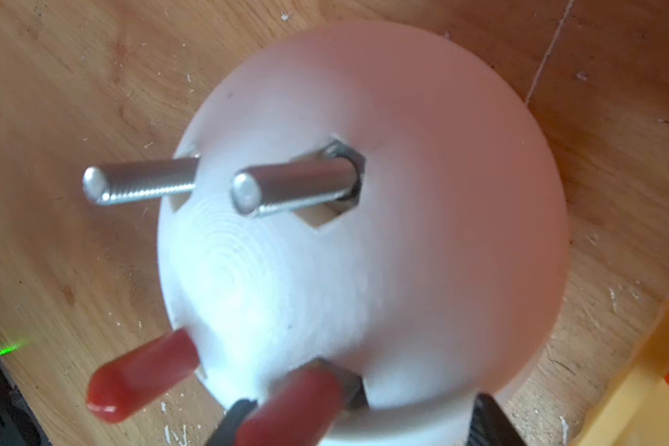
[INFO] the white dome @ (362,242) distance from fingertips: 3.6 cm
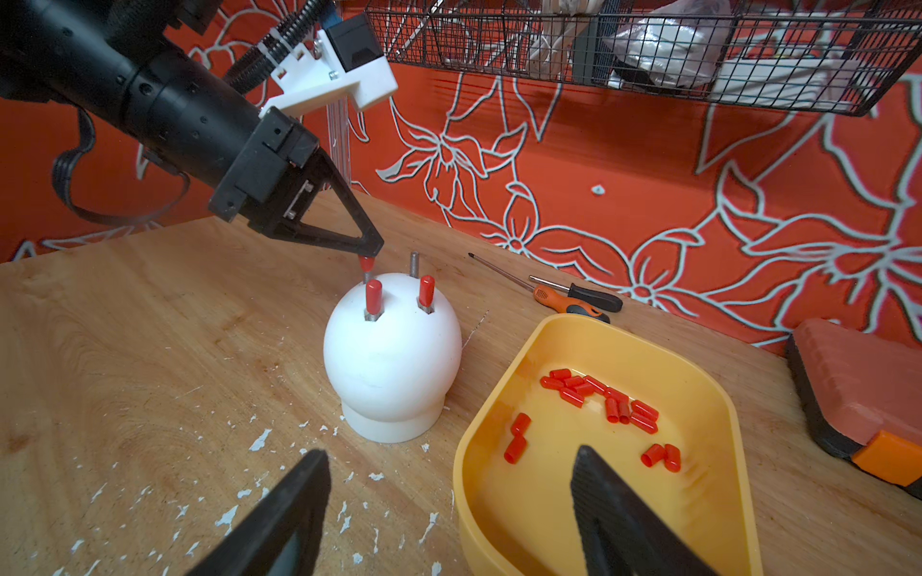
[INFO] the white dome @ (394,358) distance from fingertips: 14.8 cm
